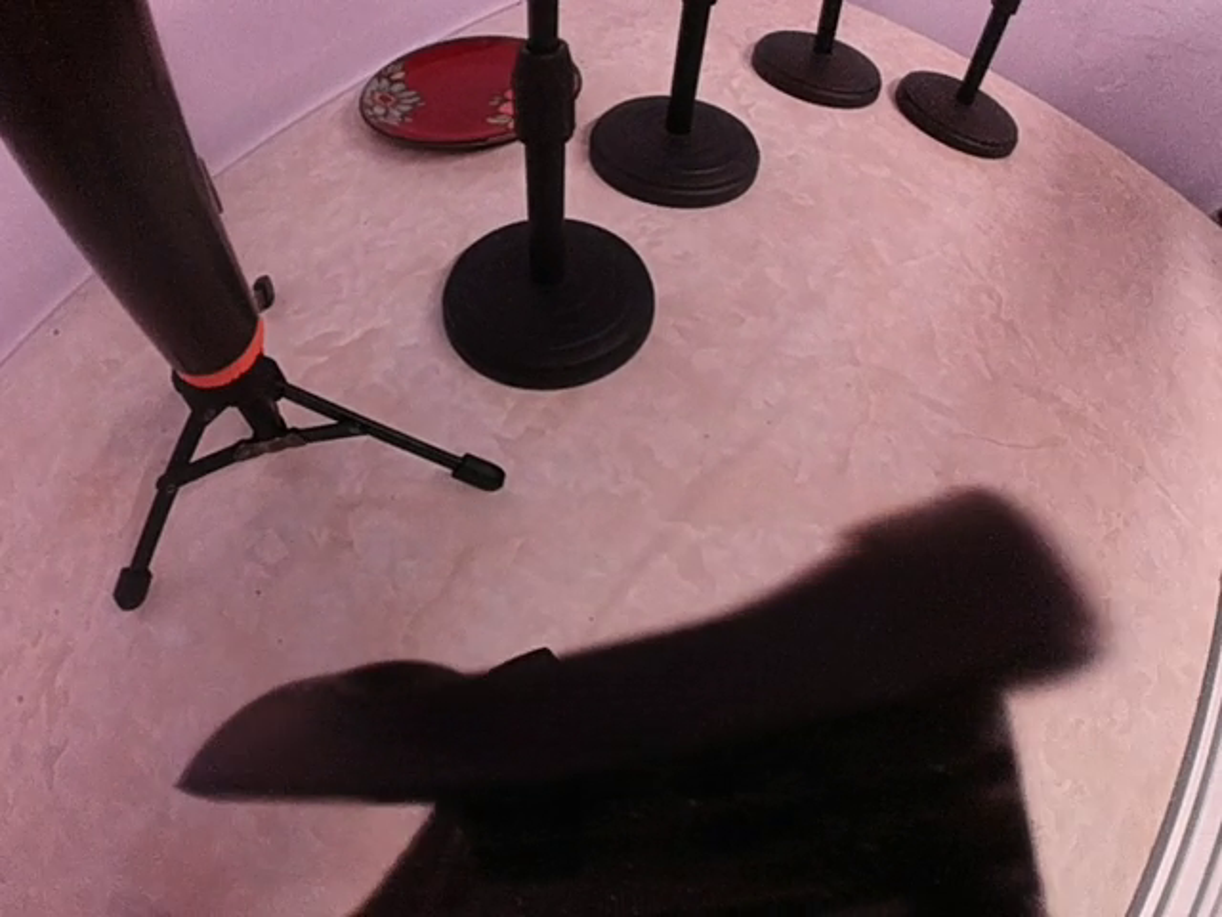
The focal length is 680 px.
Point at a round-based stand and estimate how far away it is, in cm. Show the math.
Position in the image: (524, 333)
Edges: (443, 304), (653, 304)
Size in the image = 653 - 443 = 210 px
True size ≈ 10.7 cm
Distance = focal length × true size / size in the image = 680 × 10.7 / 210 = 34.6 cm
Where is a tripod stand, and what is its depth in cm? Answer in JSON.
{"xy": [256, 392], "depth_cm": 24.2}
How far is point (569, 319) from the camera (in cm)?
32.3
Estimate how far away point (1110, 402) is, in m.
0.342
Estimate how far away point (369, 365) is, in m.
0.324
